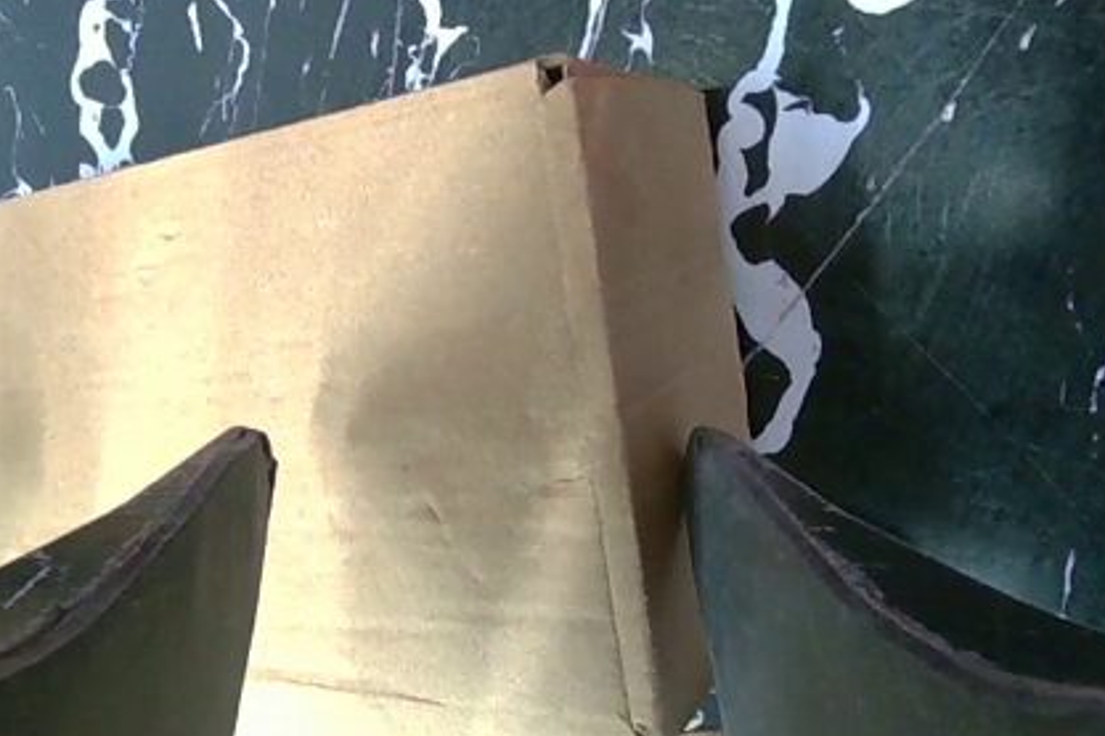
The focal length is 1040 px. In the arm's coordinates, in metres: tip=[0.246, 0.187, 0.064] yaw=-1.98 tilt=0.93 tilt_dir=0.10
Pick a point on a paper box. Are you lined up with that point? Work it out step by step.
Paper box: pixel (457, 287)
Going straight down, the gripper lands at: (480, 458)
Error right in the picture ≈ -0.001 m
Error up in the picture ≈ 0.026 m
Picture right, in the arm's axes = (cos(yaw), sin(yaw)) = (cos(-1.98), sin(-1.98)) = (-0.398, -0.917)
Picture up, in the arm's axes = (-sin(yaw), cos(yaw)) = (0.917, -0.398)
Move = error right · picture right + error up · picture up = -0.001 · (-0.398, -0.917) + 0.026 · (0.917, -0.398) = (0.024, -0.009) m
New position = tip + move = (0.246, 0.187) + (0.024, -0.009) = (0.270, 0.178) m
Length of the move = √(0.024² + (-0.009)²) = 0.026 m
Lined up (within 0.02 m)? 0.026 ≥ 0.02, so no
